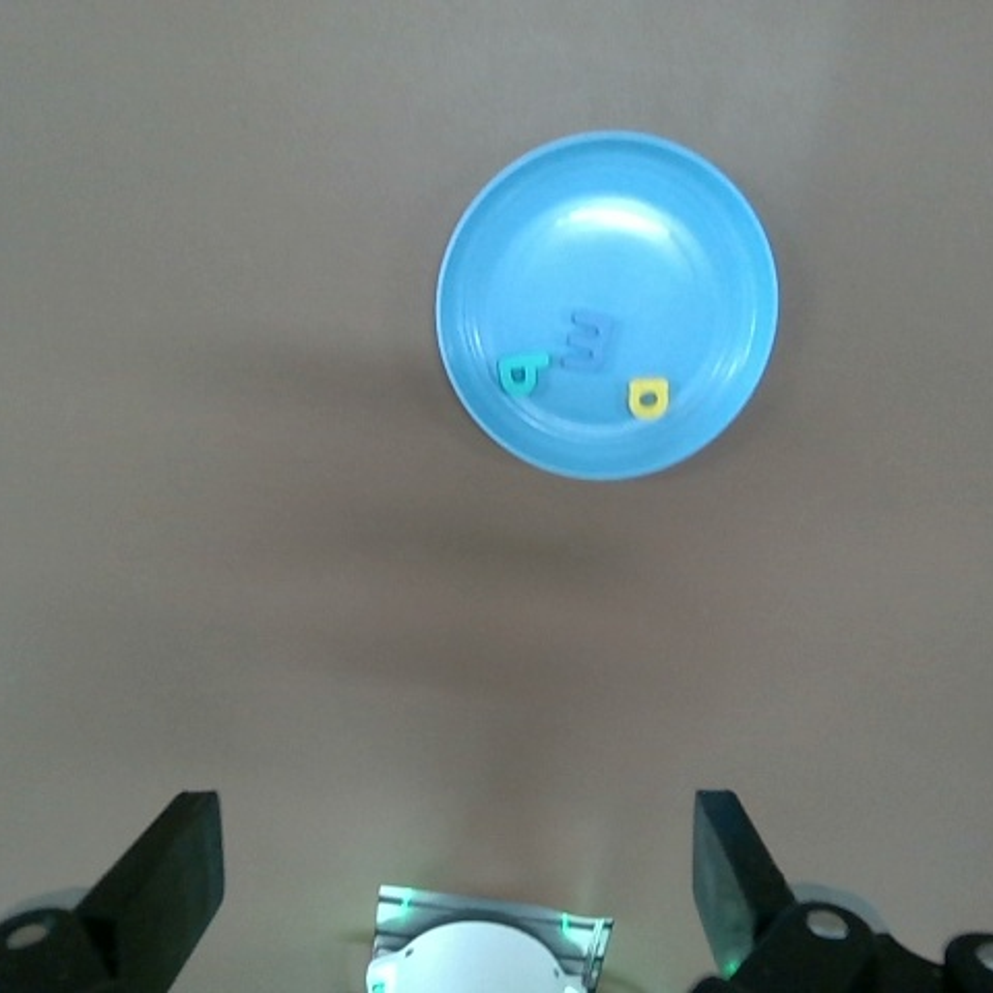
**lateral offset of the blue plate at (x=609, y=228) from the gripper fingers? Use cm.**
6.7 right

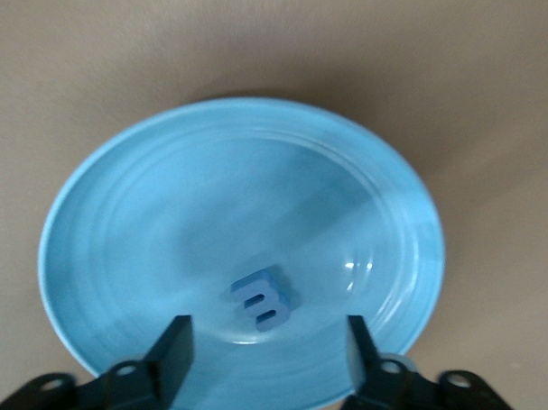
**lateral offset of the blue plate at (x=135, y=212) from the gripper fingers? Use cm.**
6.6 left

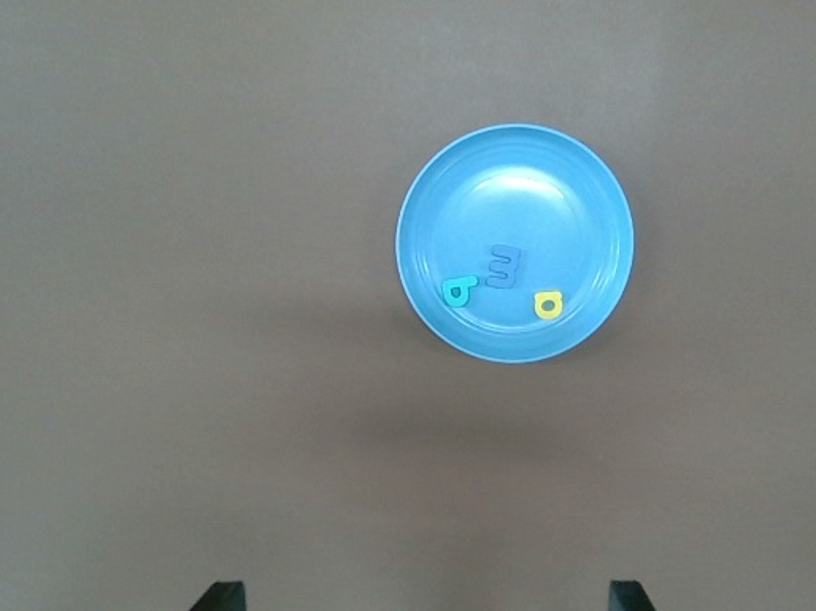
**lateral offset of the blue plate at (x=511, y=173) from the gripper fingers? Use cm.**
4.6 right

